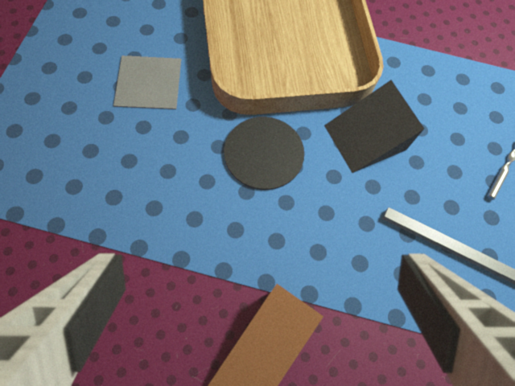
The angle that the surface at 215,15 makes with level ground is 0°.
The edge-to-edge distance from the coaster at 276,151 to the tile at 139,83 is 6.9 cm.
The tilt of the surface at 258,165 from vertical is 90°.
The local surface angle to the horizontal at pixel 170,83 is 0°.
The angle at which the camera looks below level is 68°.
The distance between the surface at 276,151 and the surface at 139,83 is 17.9 cm.
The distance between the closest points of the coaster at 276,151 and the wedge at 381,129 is 3.4 cm.
